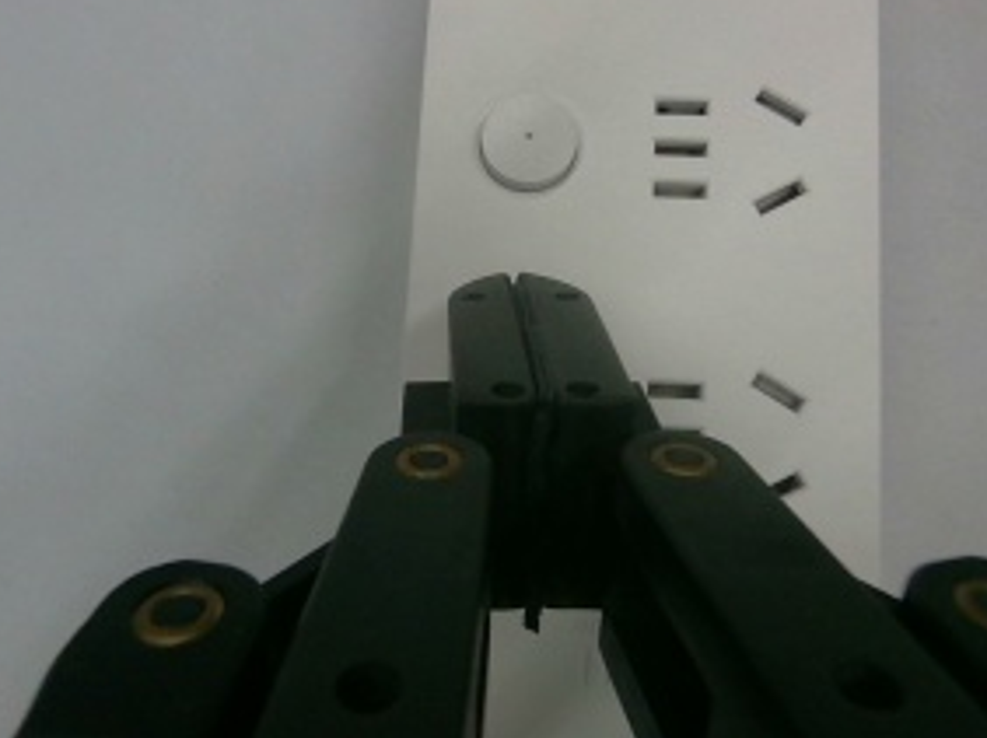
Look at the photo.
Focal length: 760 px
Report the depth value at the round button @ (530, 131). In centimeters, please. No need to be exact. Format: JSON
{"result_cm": 11}

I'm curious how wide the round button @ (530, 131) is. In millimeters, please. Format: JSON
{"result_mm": 15}

